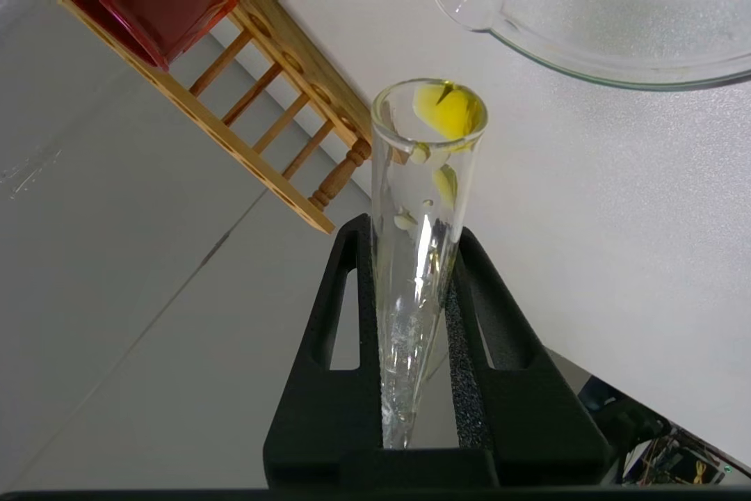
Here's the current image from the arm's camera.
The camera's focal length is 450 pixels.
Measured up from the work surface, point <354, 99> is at 0.000 m.
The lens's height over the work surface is 0.104 m.
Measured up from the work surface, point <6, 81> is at 0.165 m.
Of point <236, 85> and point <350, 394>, point <350, 394> is higher.
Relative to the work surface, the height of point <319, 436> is 0.126 m.
